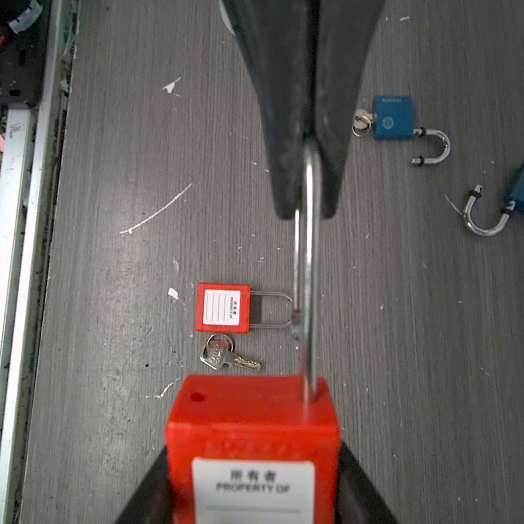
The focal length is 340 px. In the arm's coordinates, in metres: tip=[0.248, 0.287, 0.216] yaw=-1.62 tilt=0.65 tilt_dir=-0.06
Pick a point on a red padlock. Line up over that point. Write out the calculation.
Red padlock: at (253, 428)
Going straight down, the gripper lands at: (253, 455)
Gap right in the picture: about -0.001 m
Gap up in the picture: about 0.013 m
Picture right, in the arm's axes = (cos(yaw), sin(yaw)) = (cos(-1.62), sin(-1.62)) = (-0.049, -0.999)
Picture up, in the arm's axes = (-sin(yaw), cos(yaw)) = (0.999, -0.049)
Move = gap right * picture right + gap up * picture up = -0.001 * (-0.049, -0.999) + 0.013 * (0.999, -0.049) = (0.013, 0.000) m
New position = tip + move = (0.248, 0.287) + (0.013, 0.000) = (0.261, 0.287) m
Length of the move = sqrt(0.013^2 + 0.000^2) = 0.013 m
Already lined up (within 0.02 m)? 0.013 < 0.02, so yes
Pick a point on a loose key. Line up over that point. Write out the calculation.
Loose key: at (226, 358)
Going straight down, the gripper lands at: (253, 455)
Gap right in the picture: about -0.023 m
Gap up in the picture: about 0.010 m
Picture right, in the arm's axes = (cos(yaw), sin(yaw)) = (cos(-1.62), sin(-1.62)) = (-0.049, -0.999)
Picture up, in the arm's axes = (-sin(yaw), cos(yaw)) = (0.999, -0.049)
Move = gap right * picture right + gap up * picture up = -0.023 * (-0.049, -0.999) + 0.010 * (0.999, -0.049) = (0.011, 0.022) m
New position = tip + move = (0.248, 0.287) + (0.011, 0.022) = (0.259, 0.309) m
Length of the move = sqrt(0.011^2 + 0.022^2) = 0.025 m
Already lined up (within 0.02 m)? 0.025 >= 0.02, so no
